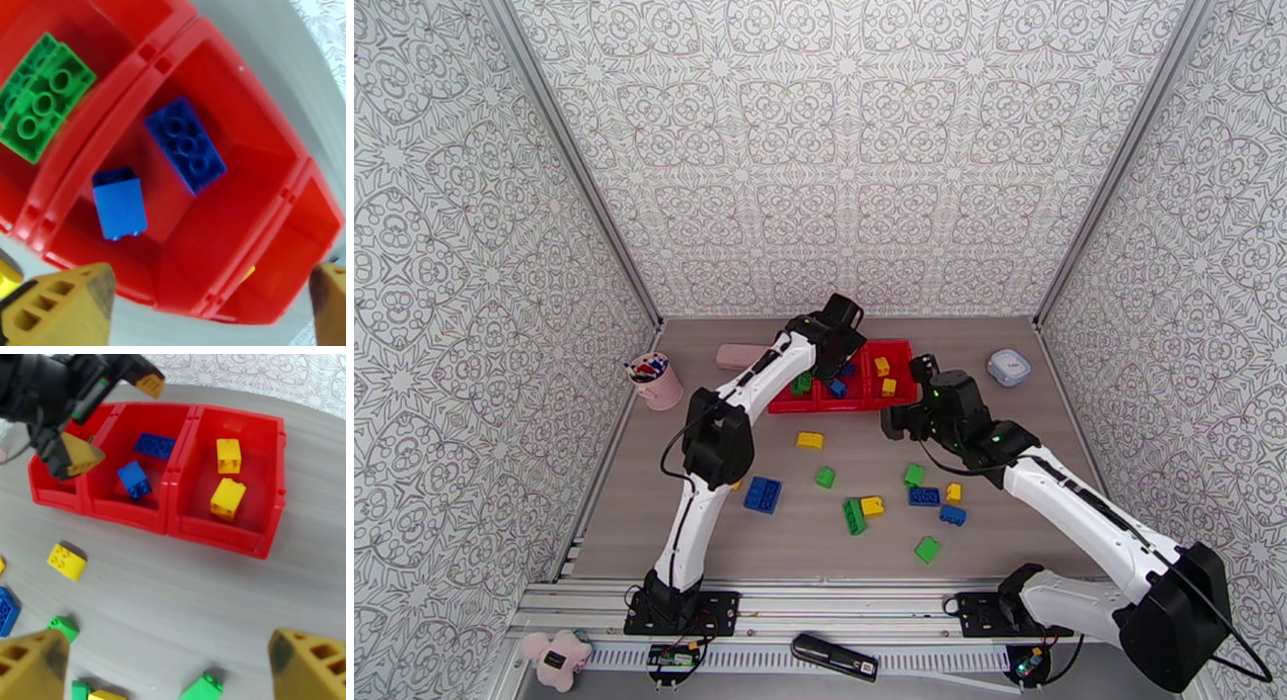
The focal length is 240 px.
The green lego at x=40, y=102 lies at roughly 10.4 cm from the camera.
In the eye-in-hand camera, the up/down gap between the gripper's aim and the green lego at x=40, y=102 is 6.8 cm up.
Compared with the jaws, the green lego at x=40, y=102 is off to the left.
